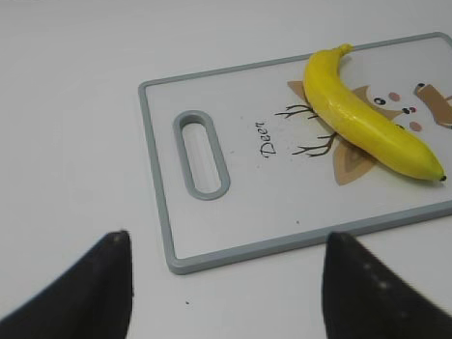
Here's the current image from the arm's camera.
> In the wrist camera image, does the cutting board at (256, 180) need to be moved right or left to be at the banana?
right
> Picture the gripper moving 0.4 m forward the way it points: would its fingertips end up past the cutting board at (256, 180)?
yep
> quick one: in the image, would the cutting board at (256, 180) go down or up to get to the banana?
up
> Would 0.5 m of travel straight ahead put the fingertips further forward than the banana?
yep
